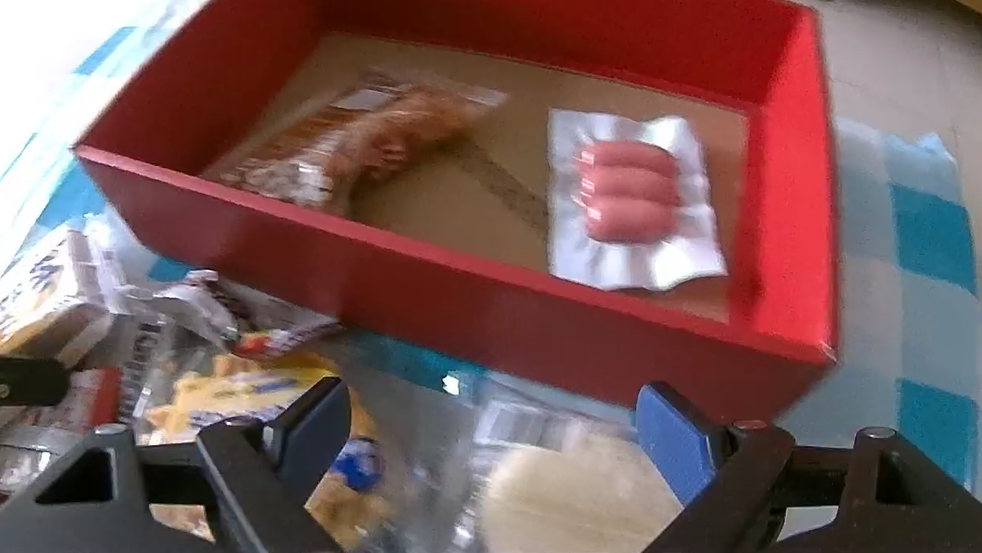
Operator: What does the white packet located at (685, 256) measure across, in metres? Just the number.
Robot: 0.07
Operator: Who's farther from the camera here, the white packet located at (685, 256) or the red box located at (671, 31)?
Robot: red box
